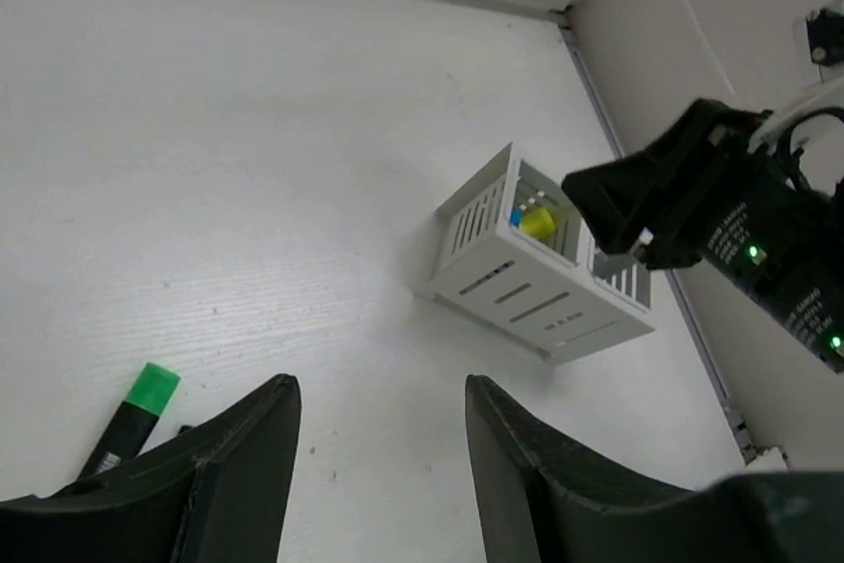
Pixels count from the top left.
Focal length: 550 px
The distance from the camera to the marker at <139, 411> comes out to thirty-seven centimetres.
Relative to the jaws, the side-to-side position of the marker at <139, 411> is seventeen centimetres to the left.
